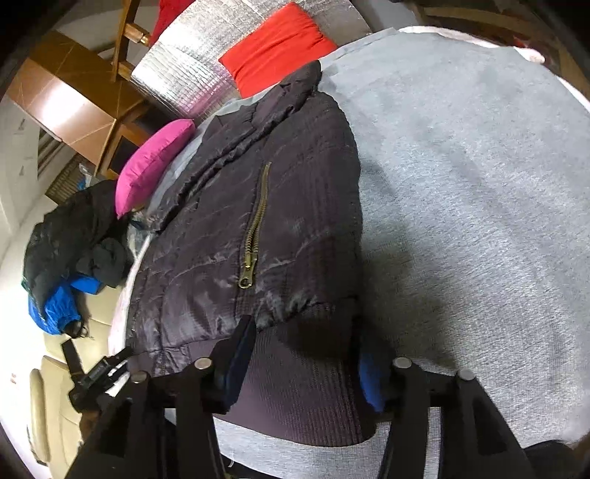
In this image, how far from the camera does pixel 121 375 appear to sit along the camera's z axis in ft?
1.004

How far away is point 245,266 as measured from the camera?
0.543ft

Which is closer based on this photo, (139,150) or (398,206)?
(398,206)

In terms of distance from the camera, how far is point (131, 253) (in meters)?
0.674

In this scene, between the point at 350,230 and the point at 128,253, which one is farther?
the point at 128,253

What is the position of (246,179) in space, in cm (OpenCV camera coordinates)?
(-6.0, -9.0, 25.1)

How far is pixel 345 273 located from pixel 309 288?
0.066ft

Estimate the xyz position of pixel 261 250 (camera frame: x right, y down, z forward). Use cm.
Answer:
(-2.6, -0.5, 16.2)

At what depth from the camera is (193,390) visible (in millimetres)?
61

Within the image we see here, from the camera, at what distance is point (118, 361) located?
26.4 cm

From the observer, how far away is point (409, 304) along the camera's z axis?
124 mm

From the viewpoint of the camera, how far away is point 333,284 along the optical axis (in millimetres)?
113

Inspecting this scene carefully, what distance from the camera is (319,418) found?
0.091 m

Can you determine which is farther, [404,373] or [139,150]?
[139,150]

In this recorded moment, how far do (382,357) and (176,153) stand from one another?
30.25 inches

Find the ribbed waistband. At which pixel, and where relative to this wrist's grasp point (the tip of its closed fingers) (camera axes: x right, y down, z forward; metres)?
(298, 383), offset (-0.001, 0.028, -0.026)

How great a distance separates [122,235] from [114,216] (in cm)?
9.2

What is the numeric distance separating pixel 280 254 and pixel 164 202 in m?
0.445
